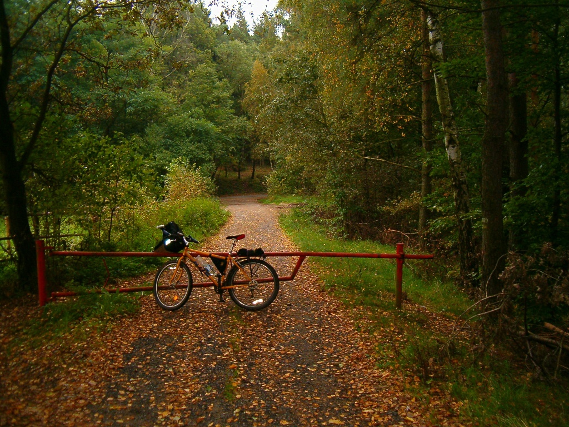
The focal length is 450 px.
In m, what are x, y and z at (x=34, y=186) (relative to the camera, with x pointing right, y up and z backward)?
(-4.09, 0.44, -7.37)

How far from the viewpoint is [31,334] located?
5.85 metres

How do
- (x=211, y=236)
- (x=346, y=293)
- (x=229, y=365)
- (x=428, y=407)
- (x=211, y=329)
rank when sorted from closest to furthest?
(x=428, y=407) < (x=229, y=365) < (x=211, y=329) < (x=346, y=293) < (x=211, y=236)

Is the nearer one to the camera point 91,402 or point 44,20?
point 91,402

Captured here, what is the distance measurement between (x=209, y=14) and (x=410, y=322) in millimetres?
6374

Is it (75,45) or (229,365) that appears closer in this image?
(229,365)

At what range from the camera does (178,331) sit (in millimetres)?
5941

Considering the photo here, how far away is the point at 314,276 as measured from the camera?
30.0ft

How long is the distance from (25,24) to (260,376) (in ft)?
21.6

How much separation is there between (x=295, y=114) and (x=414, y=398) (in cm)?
1529

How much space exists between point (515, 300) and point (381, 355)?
1.80 meters

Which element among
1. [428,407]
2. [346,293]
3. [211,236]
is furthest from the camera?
[211,236]

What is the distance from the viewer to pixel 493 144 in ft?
18.9

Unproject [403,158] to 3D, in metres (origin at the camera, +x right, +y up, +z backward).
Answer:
(4.26, 1.96, -16.14)

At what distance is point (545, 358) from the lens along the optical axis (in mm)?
4598

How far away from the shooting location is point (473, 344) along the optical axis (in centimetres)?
479

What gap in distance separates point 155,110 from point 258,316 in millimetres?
25203

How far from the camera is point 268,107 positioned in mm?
19375

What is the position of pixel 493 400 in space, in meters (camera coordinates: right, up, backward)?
(1.89, -1.69, -4.09)

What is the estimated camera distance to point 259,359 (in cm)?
515

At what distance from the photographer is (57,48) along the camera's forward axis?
7754 millimetres

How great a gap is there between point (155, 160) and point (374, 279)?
23.6 metres
